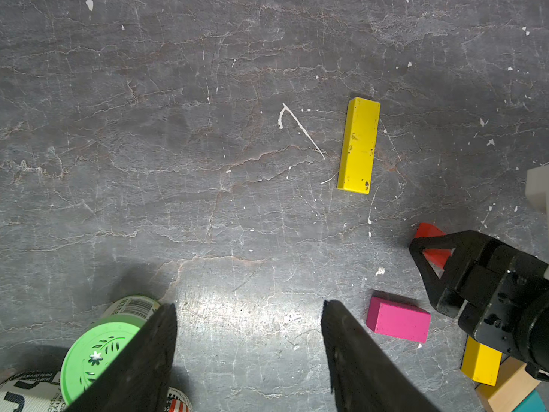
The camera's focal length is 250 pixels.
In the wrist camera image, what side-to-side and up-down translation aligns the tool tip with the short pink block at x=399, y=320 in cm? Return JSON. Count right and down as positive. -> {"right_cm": 15.0, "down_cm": 14.5}
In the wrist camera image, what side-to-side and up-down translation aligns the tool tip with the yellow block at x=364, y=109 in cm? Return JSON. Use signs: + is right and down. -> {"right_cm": 11.5, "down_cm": -3.1}
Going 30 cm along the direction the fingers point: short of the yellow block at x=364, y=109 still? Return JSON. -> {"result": false}
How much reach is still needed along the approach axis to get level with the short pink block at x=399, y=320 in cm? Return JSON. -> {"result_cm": 10.2}
